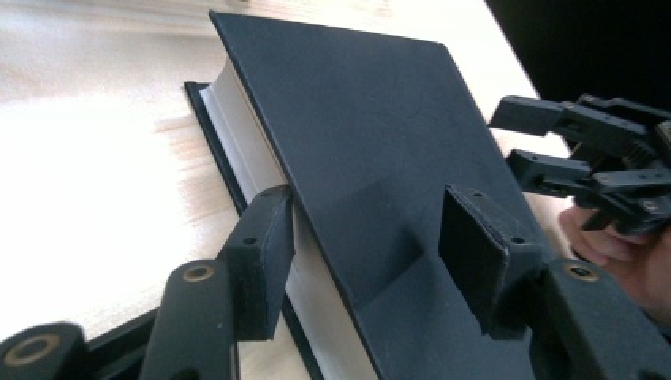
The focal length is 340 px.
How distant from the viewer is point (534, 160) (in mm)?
182

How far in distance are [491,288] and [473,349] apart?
41mm

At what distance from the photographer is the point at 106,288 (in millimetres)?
89

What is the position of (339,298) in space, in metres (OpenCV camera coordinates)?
(0.001, 0.029, 0.091)

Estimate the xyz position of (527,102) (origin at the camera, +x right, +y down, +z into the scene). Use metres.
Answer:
(0.128, -0.059, 0.228)

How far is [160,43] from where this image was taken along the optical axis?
0.411 feet

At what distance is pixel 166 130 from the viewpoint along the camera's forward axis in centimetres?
11.5

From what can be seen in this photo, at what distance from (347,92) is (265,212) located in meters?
0.064

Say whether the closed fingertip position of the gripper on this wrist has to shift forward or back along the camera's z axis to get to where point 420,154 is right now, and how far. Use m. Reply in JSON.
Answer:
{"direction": "forward", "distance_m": 0.028}

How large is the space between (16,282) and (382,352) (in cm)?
8.7

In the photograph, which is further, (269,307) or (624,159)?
(624,159)

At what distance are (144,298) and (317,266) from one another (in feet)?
0.158

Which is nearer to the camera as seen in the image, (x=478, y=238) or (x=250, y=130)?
(x=478, y=238)

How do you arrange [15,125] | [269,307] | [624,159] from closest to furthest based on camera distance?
[269,307], [15,125], [624,159]

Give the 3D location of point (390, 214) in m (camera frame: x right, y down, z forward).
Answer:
(0.016, 0.007, 0.101)

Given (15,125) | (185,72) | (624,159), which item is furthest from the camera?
(624,159)

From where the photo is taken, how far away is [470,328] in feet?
0.341

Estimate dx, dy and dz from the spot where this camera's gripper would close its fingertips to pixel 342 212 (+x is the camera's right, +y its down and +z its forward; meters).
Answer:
(-0.008, -0.002, -0.024)

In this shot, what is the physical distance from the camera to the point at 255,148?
0.115 m

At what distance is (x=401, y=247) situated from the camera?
9.9cm

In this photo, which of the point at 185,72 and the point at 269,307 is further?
the point at 185,72

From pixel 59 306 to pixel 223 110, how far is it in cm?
7.5

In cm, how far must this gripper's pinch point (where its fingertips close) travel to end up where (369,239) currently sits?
2.2

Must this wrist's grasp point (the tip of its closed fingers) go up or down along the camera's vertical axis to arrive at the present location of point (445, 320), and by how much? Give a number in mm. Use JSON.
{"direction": "down", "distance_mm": 30}

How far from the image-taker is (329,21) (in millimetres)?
203

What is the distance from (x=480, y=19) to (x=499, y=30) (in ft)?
0.198

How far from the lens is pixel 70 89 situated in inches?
3.96
